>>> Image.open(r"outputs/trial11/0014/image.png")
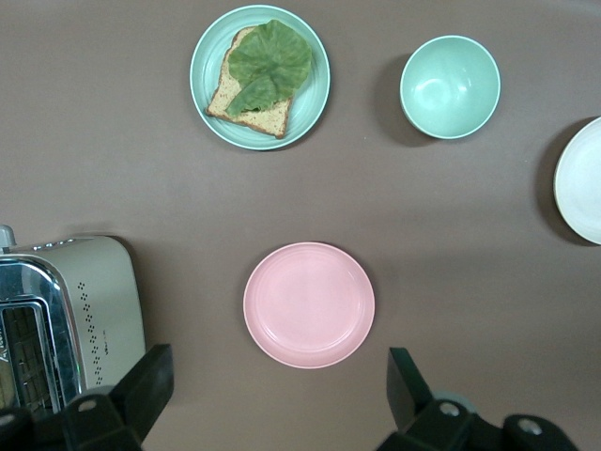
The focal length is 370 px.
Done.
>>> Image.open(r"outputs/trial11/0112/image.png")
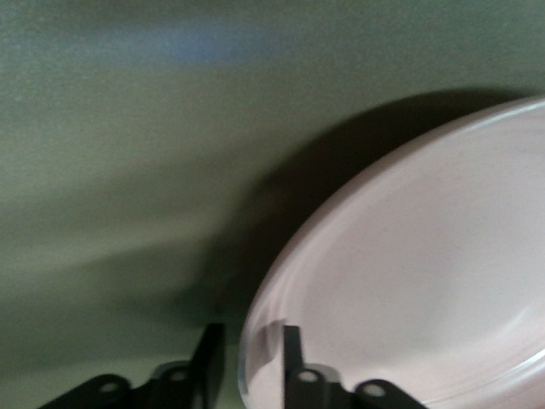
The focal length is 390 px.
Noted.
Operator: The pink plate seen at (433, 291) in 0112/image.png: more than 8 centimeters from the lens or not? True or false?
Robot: true
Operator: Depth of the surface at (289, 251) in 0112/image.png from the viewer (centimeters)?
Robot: about 11.4 centimeters
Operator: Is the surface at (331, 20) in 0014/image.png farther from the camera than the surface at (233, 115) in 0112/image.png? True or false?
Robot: true
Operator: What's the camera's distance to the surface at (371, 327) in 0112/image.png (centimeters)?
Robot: about 16.7 centimeters
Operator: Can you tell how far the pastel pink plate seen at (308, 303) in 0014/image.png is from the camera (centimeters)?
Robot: about 57.1 centimeters
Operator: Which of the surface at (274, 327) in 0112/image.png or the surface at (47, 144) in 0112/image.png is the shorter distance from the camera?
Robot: the surface at (47, 144) in 0112/image.png
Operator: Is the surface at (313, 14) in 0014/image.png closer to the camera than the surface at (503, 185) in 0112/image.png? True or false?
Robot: false
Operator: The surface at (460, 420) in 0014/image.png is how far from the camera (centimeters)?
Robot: about 10.1 centimeters
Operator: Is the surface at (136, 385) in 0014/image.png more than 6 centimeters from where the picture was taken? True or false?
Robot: true
